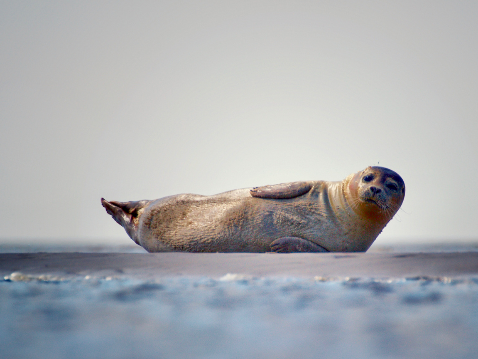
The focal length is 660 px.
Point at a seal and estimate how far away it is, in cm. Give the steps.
Position in the image: (267, 215)
Opposite edges: (117, 222), (400, 206)
Span in the image = sqrt((400 - 117)^2 + (222 - 206)^2) = 283 px
Physical span: about 128.0 cm
Distance from the camera = focal length * physical span / span in the image = 660 * 128.0 / 283 = 298.5 cm
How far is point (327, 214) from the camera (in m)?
2.98
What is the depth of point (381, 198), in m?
2.89
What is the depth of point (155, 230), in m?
3.15
